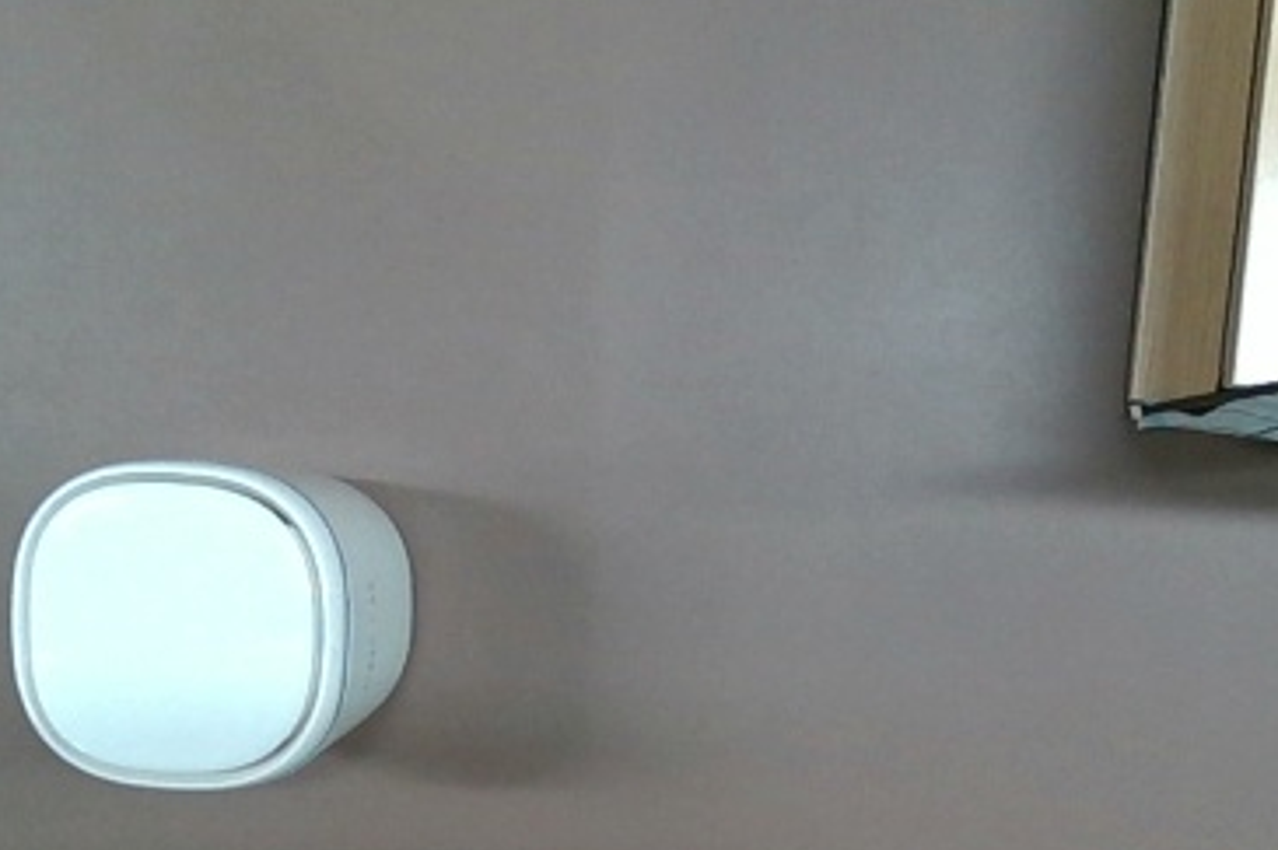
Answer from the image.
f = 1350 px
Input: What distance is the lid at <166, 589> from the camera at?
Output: 524 millimetres.
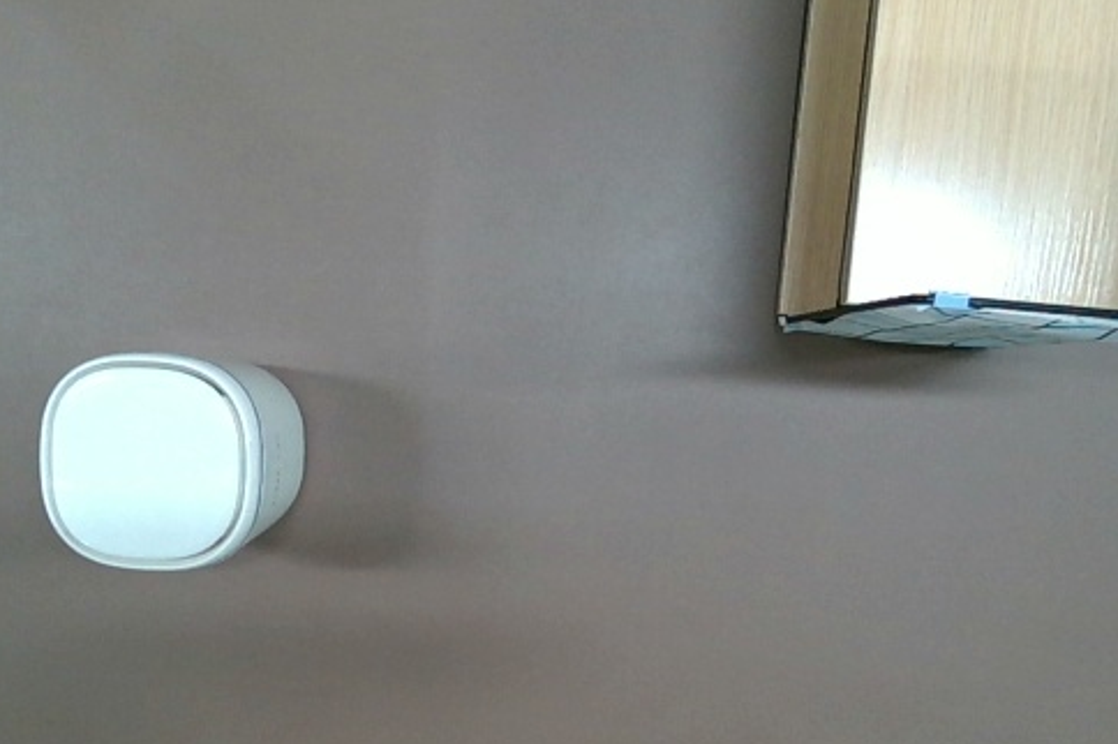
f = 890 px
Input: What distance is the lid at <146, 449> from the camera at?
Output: 524 millimetres.
